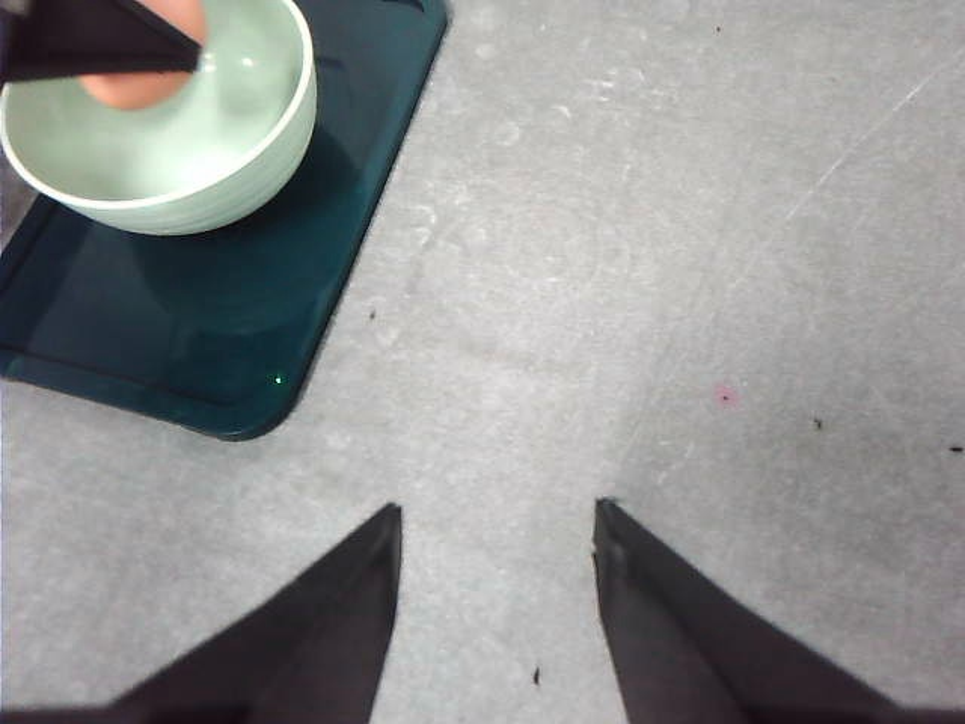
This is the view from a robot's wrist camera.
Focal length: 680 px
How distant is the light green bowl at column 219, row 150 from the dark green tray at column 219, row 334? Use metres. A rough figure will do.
0.10 m
